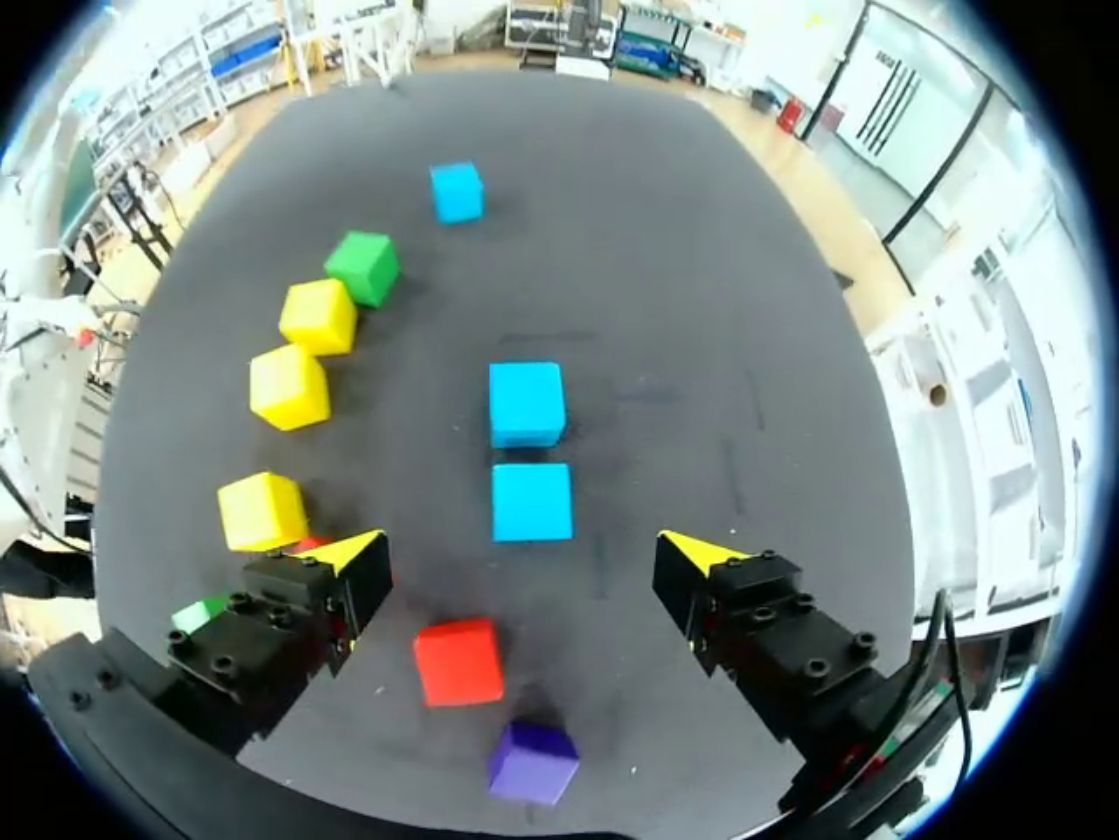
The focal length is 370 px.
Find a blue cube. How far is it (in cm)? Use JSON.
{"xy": [532, 503], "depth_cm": 13.9}
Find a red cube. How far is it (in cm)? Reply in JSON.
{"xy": [460, 664], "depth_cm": 11.3}
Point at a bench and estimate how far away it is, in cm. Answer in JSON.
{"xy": [700, 263], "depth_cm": 23.8}
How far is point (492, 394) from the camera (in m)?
0.154
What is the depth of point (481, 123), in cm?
29.1
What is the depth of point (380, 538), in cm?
10.2
